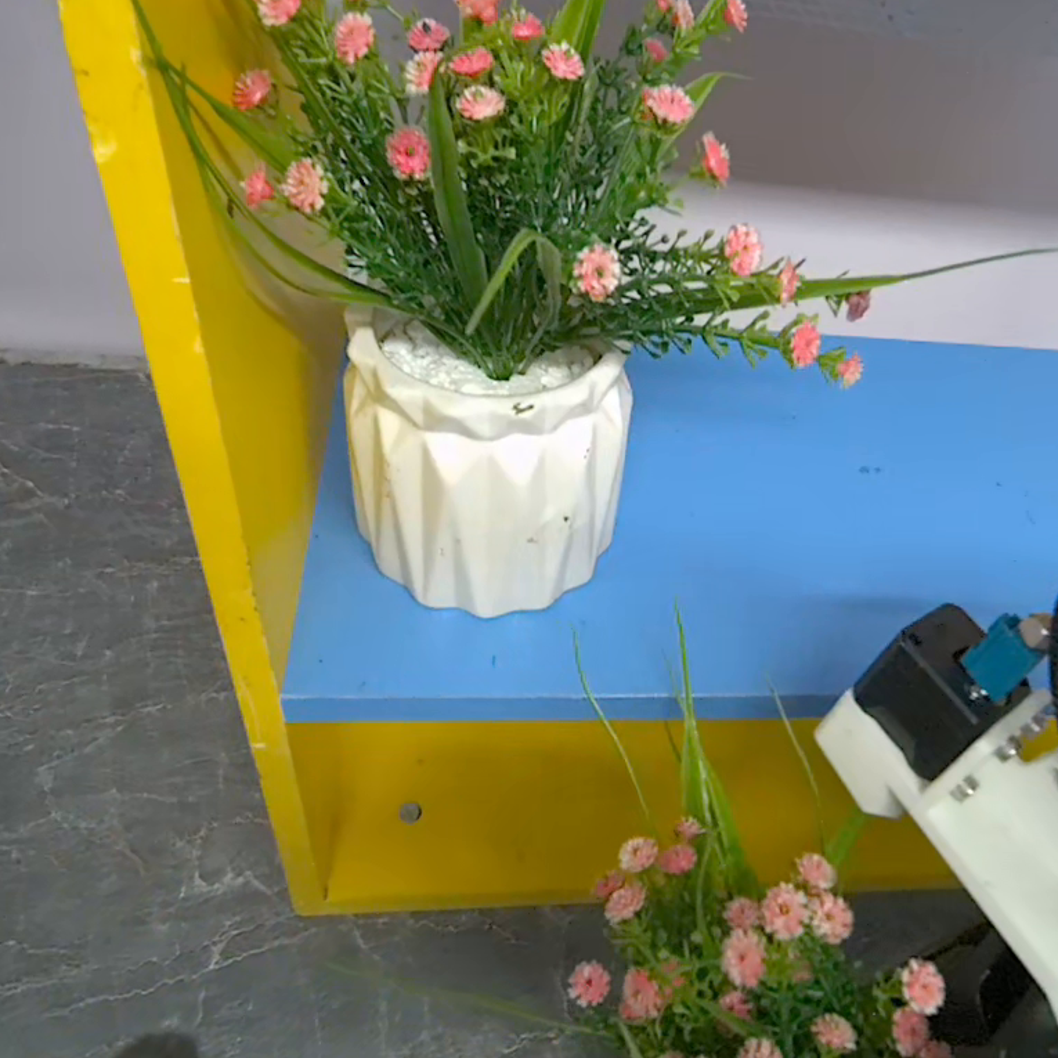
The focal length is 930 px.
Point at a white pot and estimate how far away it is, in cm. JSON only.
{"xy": [481, 463], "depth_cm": 26.9}
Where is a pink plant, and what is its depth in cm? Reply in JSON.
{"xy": [592, 268], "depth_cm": 19.5}
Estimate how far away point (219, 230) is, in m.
0.204
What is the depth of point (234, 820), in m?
0.404
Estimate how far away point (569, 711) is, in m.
0.302
